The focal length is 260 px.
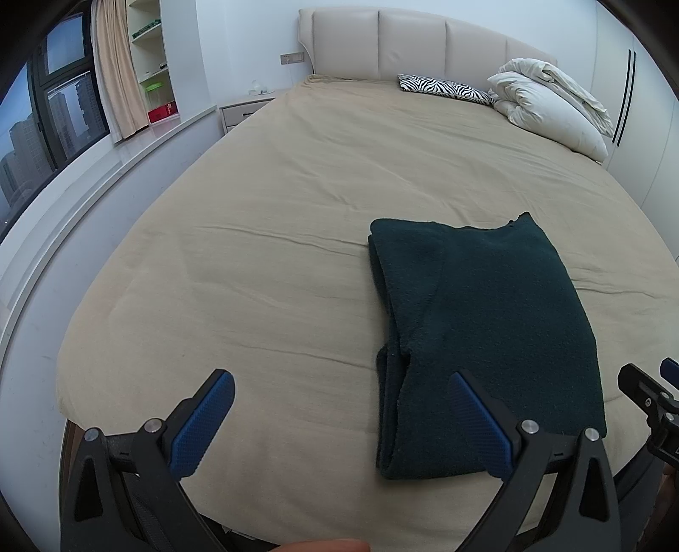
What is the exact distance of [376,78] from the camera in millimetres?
1242

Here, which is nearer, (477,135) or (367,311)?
(367,311)

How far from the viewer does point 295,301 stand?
0.237 m

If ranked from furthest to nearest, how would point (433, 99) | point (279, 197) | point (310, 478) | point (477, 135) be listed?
point (433, 99), point (477, 135), point (279, 197), point (310, 478)

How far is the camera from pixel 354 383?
192mm

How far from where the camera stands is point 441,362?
0.188 meters

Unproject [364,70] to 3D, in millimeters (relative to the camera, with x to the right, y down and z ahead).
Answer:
(167, -1429, 1209)

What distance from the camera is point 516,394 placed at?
167mm

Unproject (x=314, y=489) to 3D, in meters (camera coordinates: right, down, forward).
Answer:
(-0.017, 0.136, 0.142)

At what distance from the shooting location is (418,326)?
0.208 meters

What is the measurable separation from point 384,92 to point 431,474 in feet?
4.480

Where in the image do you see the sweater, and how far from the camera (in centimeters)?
(487, 322), 20.7 centimeters

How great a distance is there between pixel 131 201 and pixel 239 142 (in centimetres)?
81.5

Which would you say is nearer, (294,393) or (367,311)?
(294,393)

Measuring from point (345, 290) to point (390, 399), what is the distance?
0.111 m

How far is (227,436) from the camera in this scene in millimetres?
161

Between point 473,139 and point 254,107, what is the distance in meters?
1.462

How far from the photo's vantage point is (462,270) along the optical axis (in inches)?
9.65

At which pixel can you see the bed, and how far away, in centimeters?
(263, 237), 29.2 centimeters
